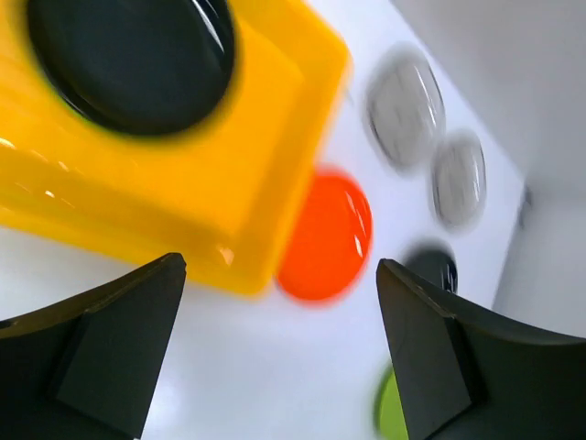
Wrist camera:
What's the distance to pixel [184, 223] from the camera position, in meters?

Around 0.312 m.

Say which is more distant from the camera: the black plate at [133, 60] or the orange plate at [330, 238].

the orange plate

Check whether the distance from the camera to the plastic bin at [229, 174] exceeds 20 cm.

yes

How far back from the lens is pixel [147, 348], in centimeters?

Pixel [147, 348] sits about 11.6 cm away.

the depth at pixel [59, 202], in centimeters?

Depth: 25.5 cm.

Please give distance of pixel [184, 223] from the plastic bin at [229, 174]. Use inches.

Around 2.4 in, point to point.

